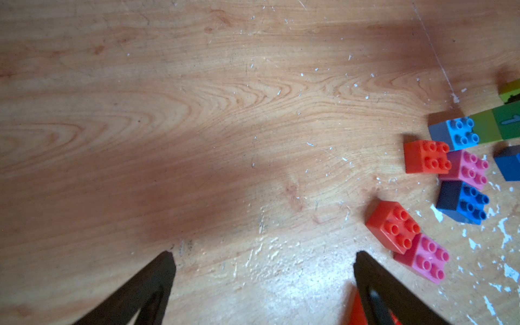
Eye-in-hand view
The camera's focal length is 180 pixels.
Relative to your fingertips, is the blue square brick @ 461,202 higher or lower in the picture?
higher
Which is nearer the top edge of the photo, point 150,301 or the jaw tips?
the jaw tips
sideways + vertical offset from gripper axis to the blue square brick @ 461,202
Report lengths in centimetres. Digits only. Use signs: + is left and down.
(-20.2, 3.3)
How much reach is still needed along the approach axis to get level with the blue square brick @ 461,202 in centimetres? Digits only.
8.2
